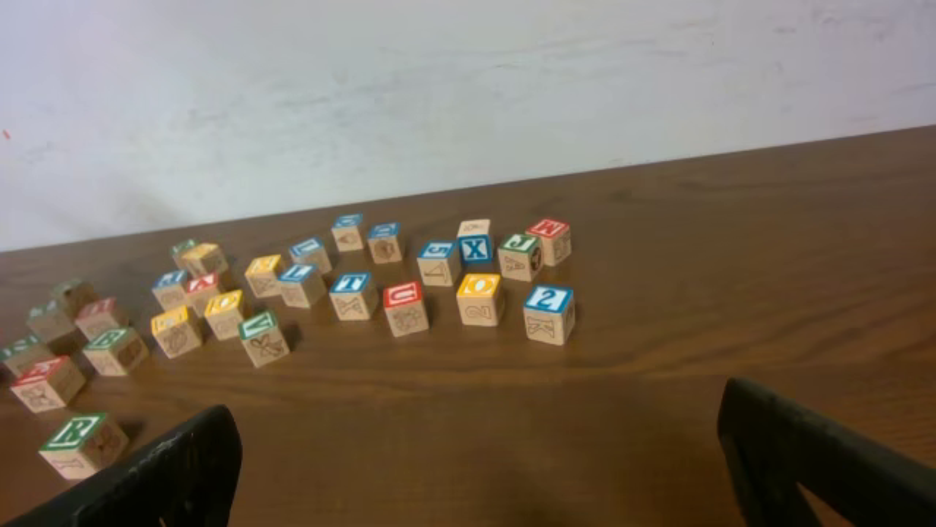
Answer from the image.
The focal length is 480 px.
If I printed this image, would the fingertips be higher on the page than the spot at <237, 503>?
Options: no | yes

yes

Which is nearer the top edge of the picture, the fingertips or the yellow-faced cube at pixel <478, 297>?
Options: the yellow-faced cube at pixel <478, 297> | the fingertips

the yellow-faced cube at pixel <478, 297>

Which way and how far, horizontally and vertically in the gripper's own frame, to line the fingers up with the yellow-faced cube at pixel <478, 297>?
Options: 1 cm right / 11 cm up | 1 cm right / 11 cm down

1 cm right / 11 cm down

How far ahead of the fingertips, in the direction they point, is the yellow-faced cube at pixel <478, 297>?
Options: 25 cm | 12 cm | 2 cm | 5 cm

25 cm

